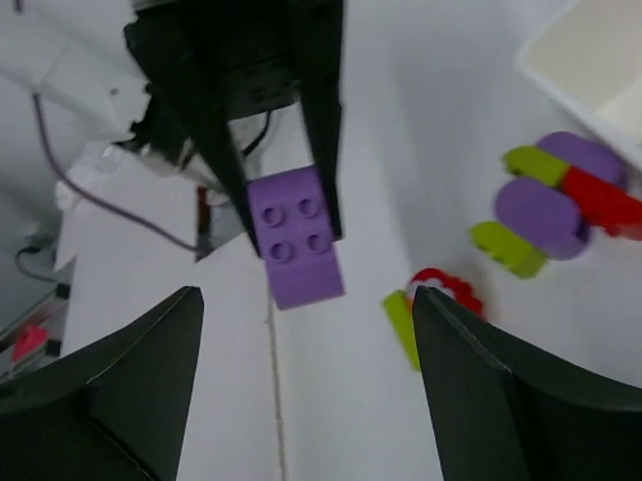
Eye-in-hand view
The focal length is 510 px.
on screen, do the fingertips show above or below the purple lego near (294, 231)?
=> In the picture, the fingertips are below the purple lego near (294, 231).
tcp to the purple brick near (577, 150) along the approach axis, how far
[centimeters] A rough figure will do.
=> The purple brick near (577, 150) is 17cm ahead.
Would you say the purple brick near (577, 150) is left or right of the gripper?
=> For the purple brick near (577, 150), it's right.
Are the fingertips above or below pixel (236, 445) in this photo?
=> The fingertips appear above pixel (236, 445) in the photo.
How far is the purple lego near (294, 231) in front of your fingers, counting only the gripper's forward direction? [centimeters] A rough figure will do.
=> It's 6cm.
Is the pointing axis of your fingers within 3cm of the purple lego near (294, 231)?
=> no
